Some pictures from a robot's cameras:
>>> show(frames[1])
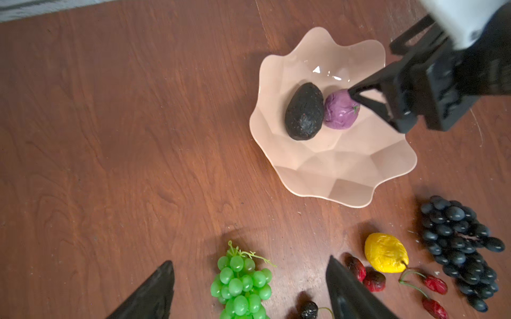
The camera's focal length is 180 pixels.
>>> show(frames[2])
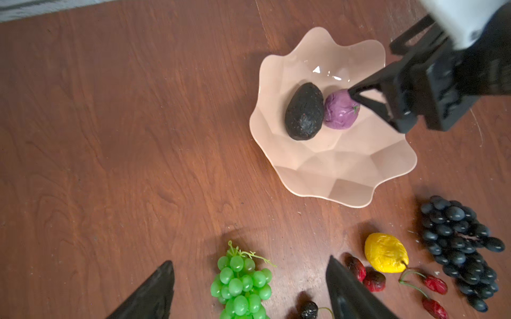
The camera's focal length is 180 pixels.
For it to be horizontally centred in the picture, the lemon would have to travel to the left.
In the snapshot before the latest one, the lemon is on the right.
